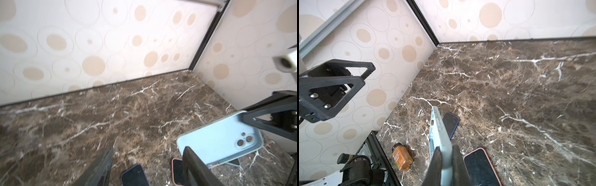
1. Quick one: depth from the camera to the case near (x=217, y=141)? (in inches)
about 8.3 inches
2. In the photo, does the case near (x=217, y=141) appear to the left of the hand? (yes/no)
no
